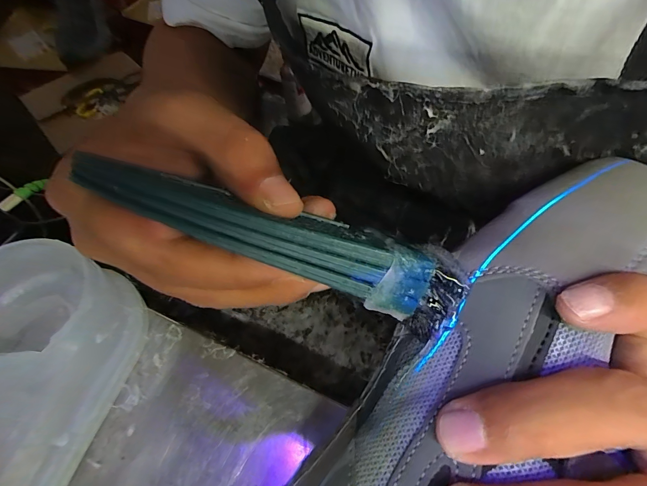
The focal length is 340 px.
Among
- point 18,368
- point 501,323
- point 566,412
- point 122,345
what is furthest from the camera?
point 122,345

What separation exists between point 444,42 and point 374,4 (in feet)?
0.144

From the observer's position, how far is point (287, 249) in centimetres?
11.2

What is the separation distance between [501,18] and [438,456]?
0.610 ft

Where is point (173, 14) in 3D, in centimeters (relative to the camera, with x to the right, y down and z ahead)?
(-12.6, -19.2, 28.4)

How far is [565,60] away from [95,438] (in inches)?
13.01

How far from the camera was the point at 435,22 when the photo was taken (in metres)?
0.183

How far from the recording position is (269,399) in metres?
0.225

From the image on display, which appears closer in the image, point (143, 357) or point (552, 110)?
point (552, 110)

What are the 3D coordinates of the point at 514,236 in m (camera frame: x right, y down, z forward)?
(0.071, -0.002, 0.125)

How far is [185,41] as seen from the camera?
0.905 ft

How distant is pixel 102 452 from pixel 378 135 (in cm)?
25.4

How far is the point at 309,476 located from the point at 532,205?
140mm

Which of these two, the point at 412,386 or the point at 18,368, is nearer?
the point at 412,386

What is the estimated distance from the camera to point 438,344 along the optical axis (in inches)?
4.99

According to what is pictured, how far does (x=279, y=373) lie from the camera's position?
23.3cm

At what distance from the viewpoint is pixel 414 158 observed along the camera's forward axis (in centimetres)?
19.1

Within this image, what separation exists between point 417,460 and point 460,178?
0.459 ft

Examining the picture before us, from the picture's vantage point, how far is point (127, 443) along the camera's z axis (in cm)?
21.2

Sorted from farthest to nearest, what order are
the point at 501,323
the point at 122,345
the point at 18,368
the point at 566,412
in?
the point at 122,345 → the point at 18,368 → the point at 501,323 → the point at 566,412

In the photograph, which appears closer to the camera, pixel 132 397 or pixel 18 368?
pixel 18 368

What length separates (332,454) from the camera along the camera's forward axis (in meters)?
0.137

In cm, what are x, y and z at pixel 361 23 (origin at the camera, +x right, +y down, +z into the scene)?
(2.2, -12.9, 20.0)
